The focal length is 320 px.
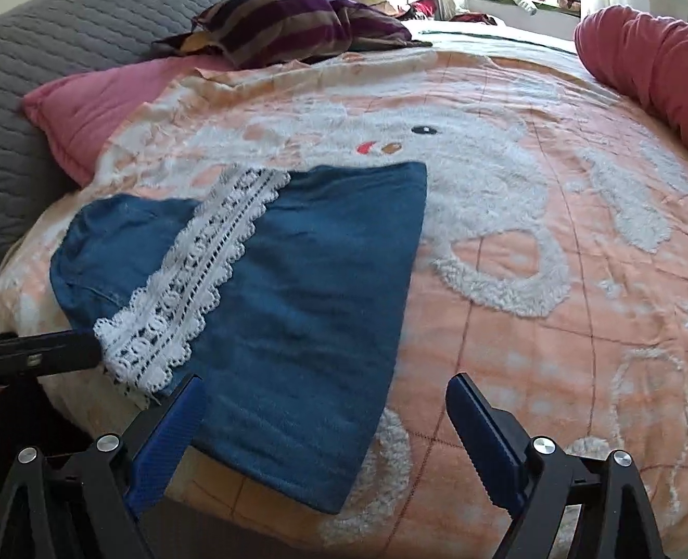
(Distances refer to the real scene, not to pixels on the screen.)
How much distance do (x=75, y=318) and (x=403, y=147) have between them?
0.344m

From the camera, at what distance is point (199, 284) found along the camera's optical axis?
189 mm

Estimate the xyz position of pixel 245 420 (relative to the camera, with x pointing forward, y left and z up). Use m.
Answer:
(0.135, 0.046, -0.066)

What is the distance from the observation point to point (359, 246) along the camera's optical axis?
7.35 inches

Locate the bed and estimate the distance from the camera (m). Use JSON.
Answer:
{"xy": [557, 273], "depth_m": 0.176}

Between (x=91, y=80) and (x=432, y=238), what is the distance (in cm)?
77.0

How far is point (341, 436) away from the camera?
0.129 meters

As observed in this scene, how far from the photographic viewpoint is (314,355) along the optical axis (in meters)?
0.155

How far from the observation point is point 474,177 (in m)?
0.261

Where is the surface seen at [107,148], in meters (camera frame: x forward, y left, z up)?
(0.418, 0.409, 0.240)

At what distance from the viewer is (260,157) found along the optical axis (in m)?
0.362

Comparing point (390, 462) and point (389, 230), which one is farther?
point (389, 230)

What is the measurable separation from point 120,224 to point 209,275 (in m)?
0.142

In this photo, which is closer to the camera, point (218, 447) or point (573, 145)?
point (218, 447)

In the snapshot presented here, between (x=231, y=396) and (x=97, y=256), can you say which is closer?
(x=231, y=396)

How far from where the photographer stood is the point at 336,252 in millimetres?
187

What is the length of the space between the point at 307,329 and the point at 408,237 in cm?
8.1

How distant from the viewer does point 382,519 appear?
113 millimetres
